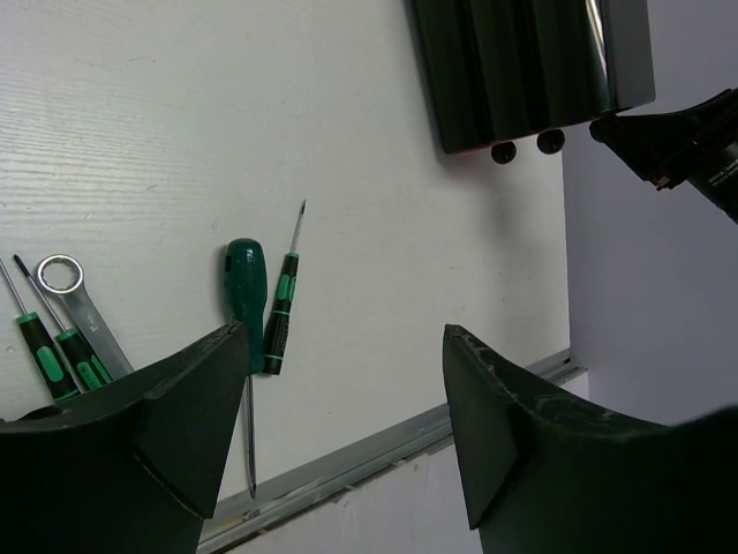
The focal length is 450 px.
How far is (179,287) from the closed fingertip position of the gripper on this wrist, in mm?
201

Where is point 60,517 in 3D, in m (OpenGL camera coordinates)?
(-0.041, -0.033, -0.062)

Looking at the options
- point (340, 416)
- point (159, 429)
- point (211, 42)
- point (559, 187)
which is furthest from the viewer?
point (559, 187)

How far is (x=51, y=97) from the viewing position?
10.20 inches

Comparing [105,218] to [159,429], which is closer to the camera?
[159,429]

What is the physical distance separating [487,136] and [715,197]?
0.23m

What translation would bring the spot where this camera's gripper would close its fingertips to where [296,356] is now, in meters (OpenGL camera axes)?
(-0.048, -0.046, -0.230)

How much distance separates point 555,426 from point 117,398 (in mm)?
76

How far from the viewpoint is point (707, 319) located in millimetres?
703

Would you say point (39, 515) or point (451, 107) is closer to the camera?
point (39, 515)

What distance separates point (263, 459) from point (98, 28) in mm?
319

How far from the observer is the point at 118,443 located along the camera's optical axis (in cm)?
7.1

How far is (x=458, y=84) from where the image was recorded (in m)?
0.47

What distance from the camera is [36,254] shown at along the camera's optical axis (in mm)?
254

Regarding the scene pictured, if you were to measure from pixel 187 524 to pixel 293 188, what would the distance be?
0.31 metres

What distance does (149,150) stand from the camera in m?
0.30

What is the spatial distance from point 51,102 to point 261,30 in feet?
0.56

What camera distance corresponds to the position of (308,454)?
38.7 centimetres

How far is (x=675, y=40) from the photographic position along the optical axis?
0.70m

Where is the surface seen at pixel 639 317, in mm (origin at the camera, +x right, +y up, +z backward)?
(478, -62, -768)

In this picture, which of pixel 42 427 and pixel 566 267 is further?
pixel 566 267

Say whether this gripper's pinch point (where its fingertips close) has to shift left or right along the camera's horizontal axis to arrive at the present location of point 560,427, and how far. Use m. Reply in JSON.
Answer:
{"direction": "right", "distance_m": 0.034}

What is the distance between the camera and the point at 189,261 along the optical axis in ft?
1.04

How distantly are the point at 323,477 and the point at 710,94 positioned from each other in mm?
774

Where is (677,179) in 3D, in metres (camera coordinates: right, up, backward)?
(0.309, 0.099, -0.436)

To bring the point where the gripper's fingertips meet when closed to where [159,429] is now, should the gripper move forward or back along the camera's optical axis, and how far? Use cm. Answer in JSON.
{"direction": "back", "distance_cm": 6.4}

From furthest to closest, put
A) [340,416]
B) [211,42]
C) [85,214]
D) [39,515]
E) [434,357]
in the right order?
[434,357], [340,416], [211,42], [85,214], [39,515]
